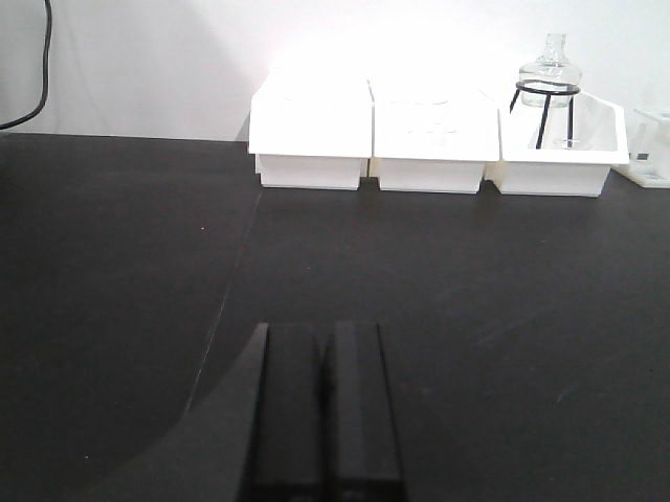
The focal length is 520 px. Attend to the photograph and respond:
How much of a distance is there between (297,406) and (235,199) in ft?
1.843

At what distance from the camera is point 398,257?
0.514m

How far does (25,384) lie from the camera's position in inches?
13.58

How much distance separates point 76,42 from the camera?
792mm

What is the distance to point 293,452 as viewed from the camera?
0.257ft

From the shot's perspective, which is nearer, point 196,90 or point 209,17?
point 209,17

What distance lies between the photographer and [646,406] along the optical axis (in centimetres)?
34.1

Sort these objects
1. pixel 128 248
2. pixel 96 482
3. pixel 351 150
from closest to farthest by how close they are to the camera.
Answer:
1. pixel 96 482
2. pixel 128 248
3. pixel 351 150

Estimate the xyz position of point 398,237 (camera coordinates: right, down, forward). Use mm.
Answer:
(83, 11, 553)

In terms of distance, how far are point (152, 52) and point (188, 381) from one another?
0.606 m

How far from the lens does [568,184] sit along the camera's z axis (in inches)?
26.19

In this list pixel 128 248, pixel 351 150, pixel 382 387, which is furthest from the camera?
pixel 351 150

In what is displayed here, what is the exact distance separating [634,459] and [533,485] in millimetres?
70

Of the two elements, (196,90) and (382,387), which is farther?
(196,90)

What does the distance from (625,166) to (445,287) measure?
1.505 ft

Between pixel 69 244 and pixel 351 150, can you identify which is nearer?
pixel 69 244

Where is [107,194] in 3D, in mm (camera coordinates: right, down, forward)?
(-263, -42, 639)

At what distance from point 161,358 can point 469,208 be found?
408 mm

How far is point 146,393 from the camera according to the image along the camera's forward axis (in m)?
0.340

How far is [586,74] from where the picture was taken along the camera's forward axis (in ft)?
2.640

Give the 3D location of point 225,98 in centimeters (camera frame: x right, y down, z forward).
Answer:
(-15.3, -20.7, 82.8)

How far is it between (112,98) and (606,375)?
77.3 centimetres

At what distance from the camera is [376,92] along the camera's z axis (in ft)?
2.299
